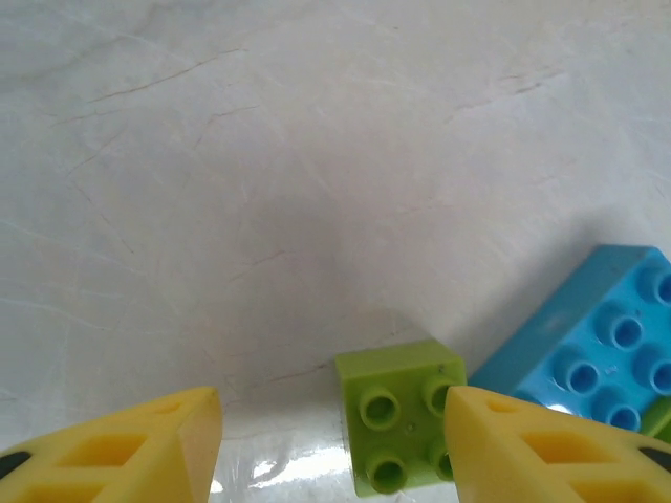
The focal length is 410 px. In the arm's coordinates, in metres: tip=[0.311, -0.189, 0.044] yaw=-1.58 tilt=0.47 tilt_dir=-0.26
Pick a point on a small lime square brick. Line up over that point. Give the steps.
Small lime square brick: at (398, 429)
Where the gripper would land: (321, 375)
Offset right in the image ≈ 0.017 m
Offset up in the image ≈ -0.008 m
Image right, in the arm's axes = (cos(yaw), sin(yaw)) = (cos(-1.58), sin(-1.58)) = (-0.009, -1.000)
Image up, in the arm's axes = (-sin(yaw), cos(yaw)) = (1.000, -0.009)
Move = offset right × image right + offset up × image up = 0.017 × (-0.009, -1.000) + (-0.008) × (1.000, -0.009) = (-0.008, -0.017) m
New position = tip + move = (0.311, -0.189) + (-0.008, -0.017) = (0.303, -0.206) m
Distance to move = √((-0.008)² + (-0.017)²) = 0.019 m
Lined up to begin with (within 0.02 m)? 0.019 < 0.02, so yes
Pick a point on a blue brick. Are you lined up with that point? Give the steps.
Blue brick: at (597, 351)
Where the gripper would land: (321, 375)
Offset right in the image ≈ 0.070 m
Offset up in the image ≈ 0.009 m
Image right, in the arm's axes = (cos(yaw), sin(yaw)) = (cos(-1.58), sin(-1.58)) = (-0.009, -1.000)
Image up, in the arm's axes = (-sin(yaw), cos(yaw)) = (1.000, -0.009)
Move = offset right × image right + offset up × image up = 0.070 × (-0.009, -1.000) + 0.009 × (1.000, -0.009) = (0.008, -0.070) m
New position = tip + move = (0.311, -0.189) + (0.008, -0.070) = (0.319, -0.259) m
Distance to move = √(0.008² + (-0.070)²) = 0.070 m
Lined up (within 0.02 m)? 0.070 ≥ 0.02, so no
